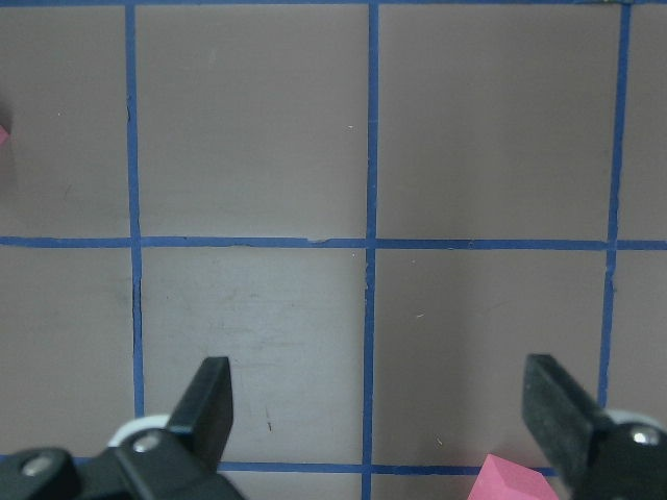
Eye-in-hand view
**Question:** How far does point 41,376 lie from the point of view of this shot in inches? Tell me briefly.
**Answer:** From where the picture was taken, point 41,376 is about 20.1 in away.

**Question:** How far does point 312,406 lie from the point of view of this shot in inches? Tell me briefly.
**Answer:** From where the picture was taken, point 312,406 is about 20.0 in away.

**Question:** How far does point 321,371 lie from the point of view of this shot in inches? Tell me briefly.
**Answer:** From where the picture was taken, point 321,371 is about 19.8 in away.

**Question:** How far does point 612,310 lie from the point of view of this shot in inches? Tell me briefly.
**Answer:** From where the picture was taken, point 612,310 is about 19.3 in away.

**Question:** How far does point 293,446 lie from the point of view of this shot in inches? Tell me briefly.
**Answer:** From where the picture was taken, point 293,446 is about 20.1 in away.

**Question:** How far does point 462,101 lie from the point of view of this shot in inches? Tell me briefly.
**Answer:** From where the picture was taken, point 462,101 is about 18.8 in away.

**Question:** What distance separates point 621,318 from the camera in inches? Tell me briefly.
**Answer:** From the viewpoint of this photo, point 621,318 is 19.3 in away.

